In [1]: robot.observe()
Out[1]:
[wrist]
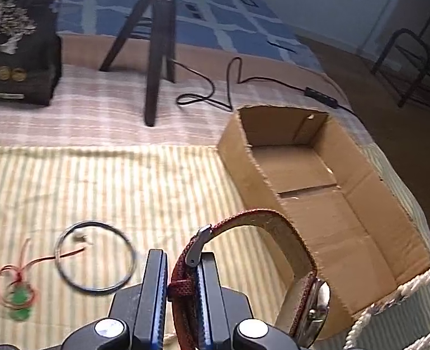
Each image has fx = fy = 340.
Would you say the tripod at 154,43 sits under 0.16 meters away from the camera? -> No
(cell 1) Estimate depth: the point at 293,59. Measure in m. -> 0.754
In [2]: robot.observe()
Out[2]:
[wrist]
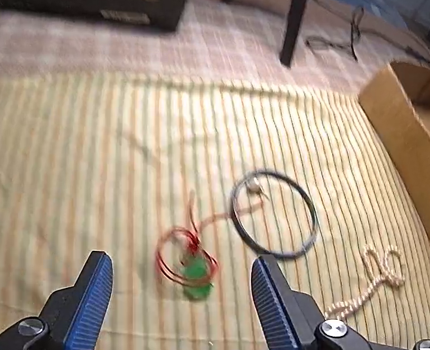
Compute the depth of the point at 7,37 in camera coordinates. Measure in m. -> 0.261
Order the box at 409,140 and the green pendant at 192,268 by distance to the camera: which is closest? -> green pendant
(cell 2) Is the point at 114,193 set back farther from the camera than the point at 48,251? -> Yes
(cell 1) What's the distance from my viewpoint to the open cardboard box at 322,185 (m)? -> 0.438
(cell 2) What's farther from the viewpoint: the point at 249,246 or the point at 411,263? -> point at 411,263
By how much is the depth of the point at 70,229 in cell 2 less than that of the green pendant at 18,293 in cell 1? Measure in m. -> 0.036
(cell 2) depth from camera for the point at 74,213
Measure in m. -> 0.201
